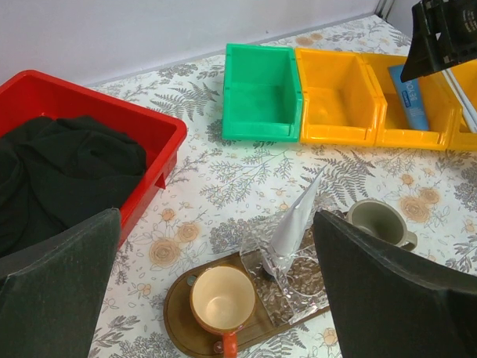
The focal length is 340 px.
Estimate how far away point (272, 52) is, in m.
0.580
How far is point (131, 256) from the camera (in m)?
0.425
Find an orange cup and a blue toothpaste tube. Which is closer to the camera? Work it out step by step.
Orange cup: at (224, 297), depth ≈ 32.6 cm
Blue toothpaste tube: at (408, 91), depth ≈ 57.7 cm
Compare the depths: 32.6 < 57.7
Answer: orange cup
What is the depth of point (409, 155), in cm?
55.9
